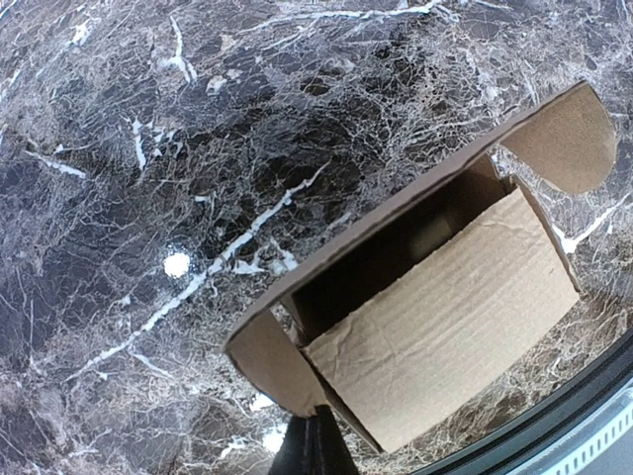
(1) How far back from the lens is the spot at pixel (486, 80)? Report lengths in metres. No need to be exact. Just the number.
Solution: 0.21
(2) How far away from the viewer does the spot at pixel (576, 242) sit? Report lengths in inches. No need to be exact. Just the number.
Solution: 8
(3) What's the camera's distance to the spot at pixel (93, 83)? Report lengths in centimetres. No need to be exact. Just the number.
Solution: 22
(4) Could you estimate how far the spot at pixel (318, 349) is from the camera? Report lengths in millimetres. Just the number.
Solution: 117
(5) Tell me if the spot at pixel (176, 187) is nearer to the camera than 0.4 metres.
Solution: yes
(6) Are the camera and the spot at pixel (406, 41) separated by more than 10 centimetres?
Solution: yes
